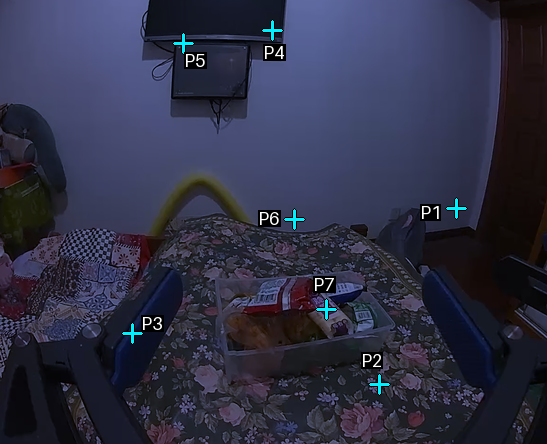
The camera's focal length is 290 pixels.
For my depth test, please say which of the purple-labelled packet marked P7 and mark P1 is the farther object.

Mark P1

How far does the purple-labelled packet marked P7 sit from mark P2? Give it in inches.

Approx. 5.7 inches

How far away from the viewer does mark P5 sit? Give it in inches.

Approx. 47.5 inches

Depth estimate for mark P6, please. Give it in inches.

Approx. 70.1 inches

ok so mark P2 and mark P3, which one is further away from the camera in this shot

Mark P2

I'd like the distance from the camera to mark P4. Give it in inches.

Approx. 49.0 inches

